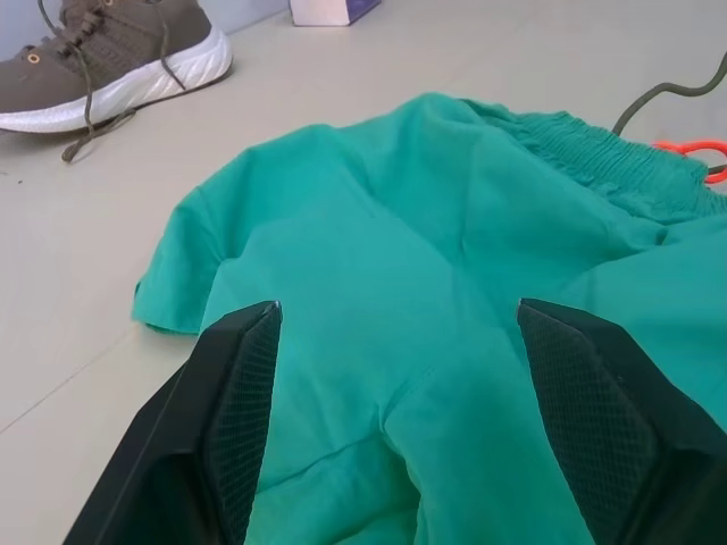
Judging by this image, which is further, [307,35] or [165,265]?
[307,35]

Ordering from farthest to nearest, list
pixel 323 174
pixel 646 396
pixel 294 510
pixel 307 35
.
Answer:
pixel 307 35
pixel 323 174
pixel 294 510
pixel 646 396

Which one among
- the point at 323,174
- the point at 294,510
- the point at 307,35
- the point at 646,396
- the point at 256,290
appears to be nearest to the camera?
the point at 646,396

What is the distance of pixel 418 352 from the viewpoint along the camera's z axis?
0.148m

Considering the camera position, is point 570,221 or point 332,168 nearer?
point 570,221

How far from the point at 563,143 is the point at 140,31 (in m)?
0.402

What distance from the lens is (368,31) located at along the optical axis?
1.875 feet

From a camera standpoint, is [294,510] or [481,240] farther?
[481,240]

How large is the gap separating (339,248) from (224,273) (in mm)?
51

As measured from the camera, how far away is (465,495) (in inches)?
4.39

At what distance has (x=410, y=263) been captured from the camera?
18.7 centimetres

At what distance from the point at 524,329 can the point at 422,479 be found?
0.047 metres

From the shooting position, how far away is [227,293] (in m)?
0.186

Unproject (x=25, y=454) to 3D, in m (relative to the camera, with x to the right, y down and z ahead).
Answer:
(-0.136, 0.072, 0.179)

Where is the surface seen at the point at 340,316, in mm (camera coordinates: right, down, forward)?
(-8, 15, 166)

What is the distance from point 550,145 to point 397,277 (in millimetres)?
129

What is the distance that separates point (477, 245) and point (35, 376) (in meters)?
0.215

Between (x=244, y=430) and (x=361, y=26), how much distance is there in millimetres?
632

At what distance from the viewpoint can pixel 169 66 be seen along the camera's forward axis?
17.72 inches

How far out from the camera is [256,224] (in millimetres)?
250

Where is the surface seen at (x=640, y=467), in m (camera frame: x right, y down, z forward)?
(0.038, 0.026, 0.061)

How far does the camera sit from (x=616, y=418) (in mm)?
66

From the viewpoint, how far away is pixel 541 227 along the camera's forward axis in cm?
19.8
